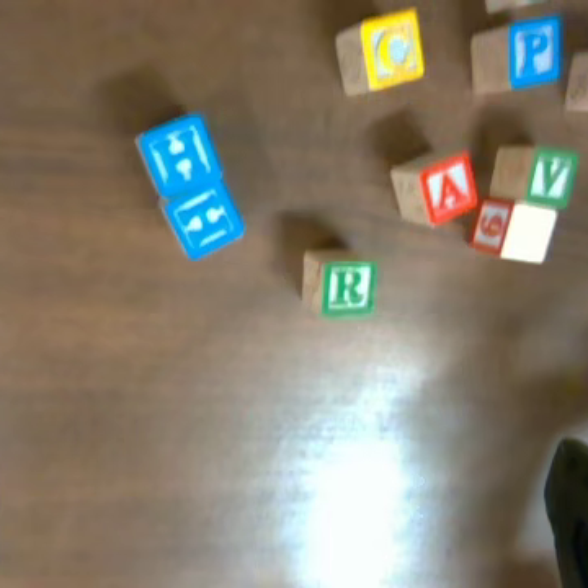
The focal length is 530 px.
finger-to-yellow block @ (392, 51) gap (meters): 0.24
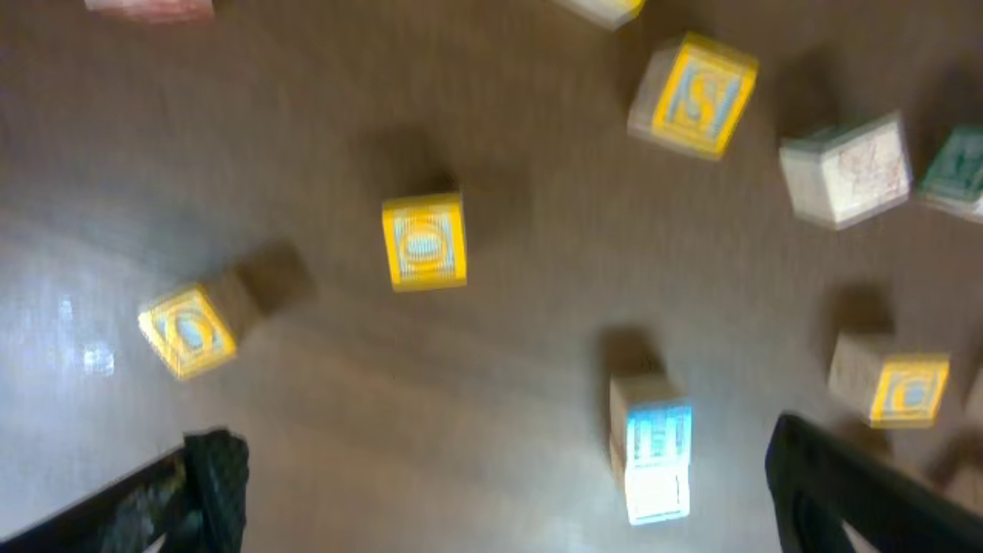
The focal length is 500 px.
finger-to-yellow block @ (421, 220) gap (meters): 0.12
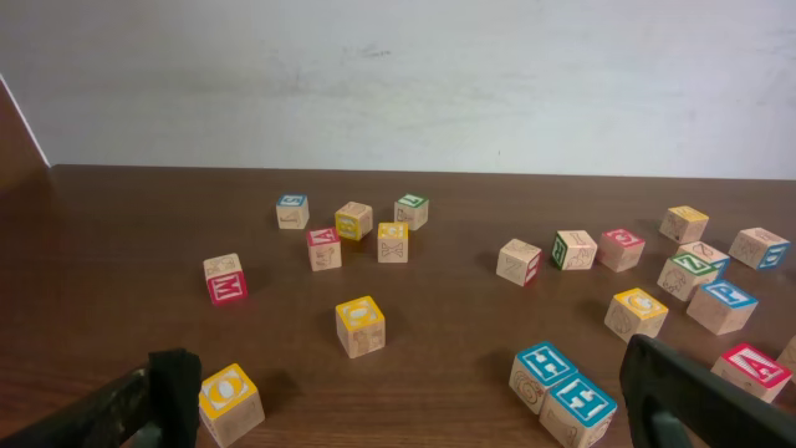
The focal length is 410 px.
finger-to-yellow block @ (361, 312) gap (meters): 0.22
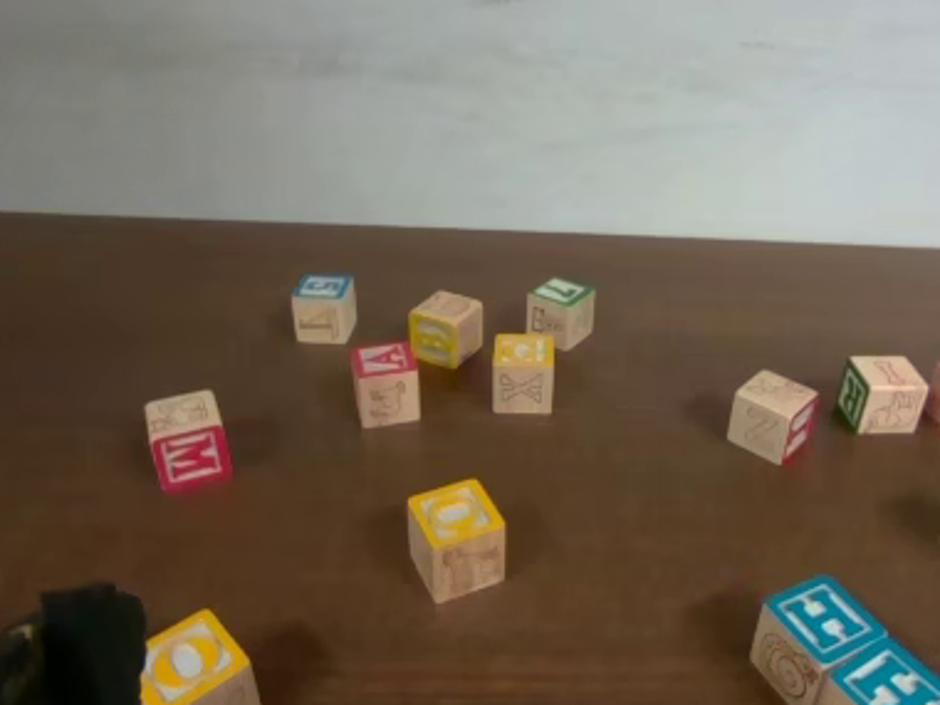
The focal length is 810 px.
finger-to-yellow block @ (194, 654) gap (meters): 0.20
